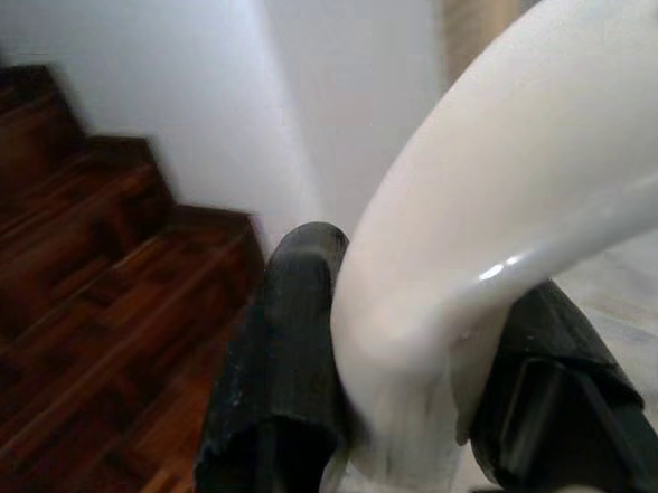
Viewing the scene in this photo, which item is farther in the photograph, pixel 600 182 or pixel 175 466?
pixel 175 466

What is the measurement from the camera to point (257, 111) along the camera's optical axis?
0.751 m

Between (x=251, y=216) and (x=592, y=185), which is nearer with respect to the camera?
(x=592, y=185)

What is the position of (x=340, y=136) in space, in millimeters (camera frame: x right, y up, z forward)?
(22, 196, 818)

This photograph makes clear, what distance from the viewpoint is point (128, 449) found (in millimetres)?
792

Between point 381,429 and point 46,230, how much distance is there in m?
0.991

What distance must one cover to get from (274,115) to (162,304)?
1.302 feet

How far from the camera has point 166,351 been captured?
33.41 inches

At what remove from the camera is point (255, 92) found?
73.7 centimetres

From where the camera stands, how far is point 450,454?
7.0 centimetres

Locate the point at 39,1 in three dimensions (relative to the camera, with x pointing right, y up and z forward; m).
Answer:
(-0.537, 0.455, 0.856)

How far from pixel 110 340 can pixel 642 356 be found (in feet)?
3.243

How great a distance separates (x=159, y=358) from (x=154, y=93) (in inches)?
19.20

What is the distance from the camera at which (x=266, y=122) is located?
75.2 cm

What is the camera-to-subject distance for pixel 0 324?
85.0cm

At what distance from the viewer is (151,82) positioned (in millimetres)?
830

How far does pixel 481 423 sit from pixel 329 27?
79.4cm

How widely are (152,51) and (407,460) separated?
87.7cm

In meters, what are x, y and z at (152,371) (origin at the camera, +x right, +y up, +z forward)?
(-0.322, -0.230, 0.838)

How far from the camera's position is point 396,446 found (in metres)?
0.064

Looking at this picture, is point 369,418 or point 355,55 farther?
point 355,55
